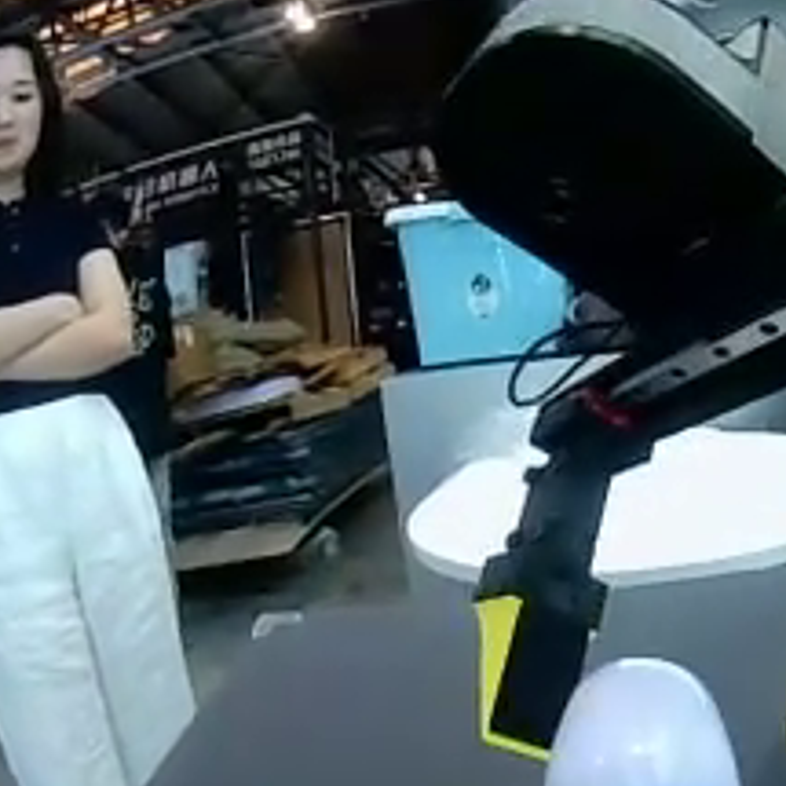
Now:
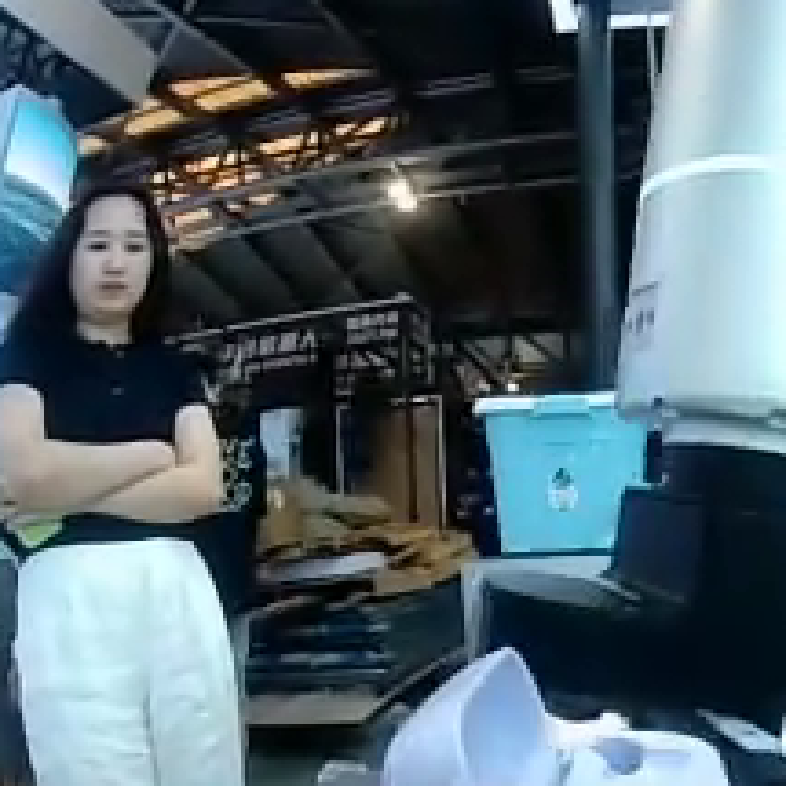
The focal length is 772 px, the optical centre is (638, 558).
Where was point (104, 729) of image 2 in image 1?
[34, 610]
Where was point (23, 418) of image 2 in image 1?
out of view
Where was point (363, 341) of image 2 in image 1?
[265, 166]
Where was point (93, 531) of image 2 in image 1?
[2, 401]
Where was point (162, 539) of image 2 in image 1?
[74, 396]
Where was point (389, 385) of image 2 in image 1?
[294, 207]
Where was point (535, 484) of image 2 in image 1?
[453, 292]
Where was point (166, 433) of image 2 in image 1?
[69, 284]
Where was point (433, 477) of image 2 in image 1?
[344, 294]
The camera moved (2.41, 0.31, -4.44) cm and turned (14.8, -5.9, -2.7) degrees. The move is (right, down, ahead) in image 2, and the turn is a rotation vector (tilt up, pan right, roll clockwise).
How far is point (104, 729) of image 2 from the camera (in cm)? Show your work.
Same point in image 1: (34, 610)
Lens distortion: too large to triangulate
Depth by eye ~ 82.6 cm
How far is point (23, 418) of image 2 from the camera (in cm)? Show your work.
Same point in image 1: out of view, so can't triangulate
Depth by eye ~ 79.9 cm
